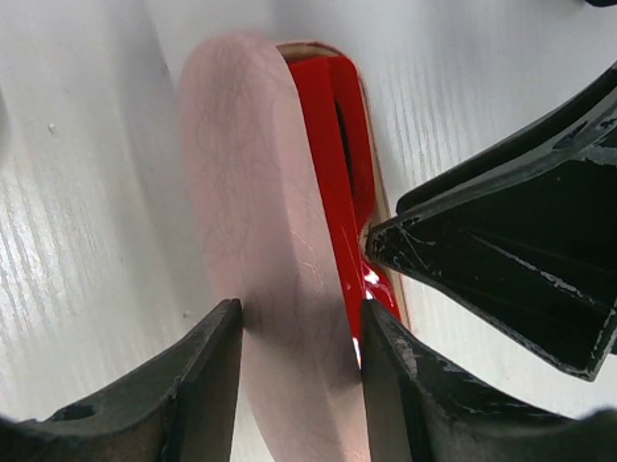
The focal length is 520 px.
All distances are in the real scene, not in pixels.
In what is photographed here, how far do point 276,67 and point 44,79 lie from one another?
9.2 centimetres

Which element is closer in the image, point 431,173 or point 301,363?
point 301,363

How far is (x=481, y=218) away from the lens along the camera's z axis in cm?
14.9

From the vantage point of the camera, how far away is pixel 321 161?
6.72 inches

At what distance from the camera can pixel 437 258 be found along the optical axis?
0.16 metres

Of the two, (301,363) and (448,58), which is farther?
(448,58)

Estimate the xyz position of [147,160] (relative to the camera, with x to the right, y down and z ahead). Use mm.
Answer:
(-57, -25, 184)

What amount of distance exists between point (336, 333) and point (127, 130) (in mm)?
105

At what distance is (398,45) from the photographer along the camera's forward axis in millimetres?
214

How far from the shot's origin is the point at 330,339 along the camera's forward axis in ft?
0.43

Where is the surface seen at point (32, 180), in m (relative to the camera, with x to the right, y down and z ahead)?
(-0.092, -0.017, 0.171)

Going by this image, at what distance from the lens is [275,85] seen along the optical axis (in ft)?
0.40

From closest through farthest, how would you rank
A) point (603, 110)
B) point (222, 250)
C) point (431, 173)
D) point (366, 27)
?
point (603, 110) < point (222, 250) < point (366, 27) < point (431, 173)

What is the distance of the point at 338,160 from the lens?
17.4 centimetres

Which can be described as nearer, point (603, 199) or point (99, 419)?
point (99, 419)

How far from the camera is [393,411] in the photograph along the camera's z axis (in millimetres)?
90

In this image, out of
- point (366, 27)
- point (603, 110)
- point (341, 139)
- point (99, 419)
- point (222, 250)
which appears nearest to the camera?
point (99, 419)

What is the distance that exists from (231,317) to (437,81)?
0.15m

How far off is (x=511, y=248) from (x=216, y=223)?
87 millimetres

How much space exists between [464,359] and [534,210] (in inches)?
5.20

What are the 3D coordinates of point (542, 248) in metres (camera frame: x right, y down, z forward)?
(0.064, 0.005, 0.141)

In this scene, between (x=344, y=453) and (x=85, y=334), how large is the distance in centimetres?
10.4

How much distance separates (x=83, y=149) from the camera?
17.6 centimetres
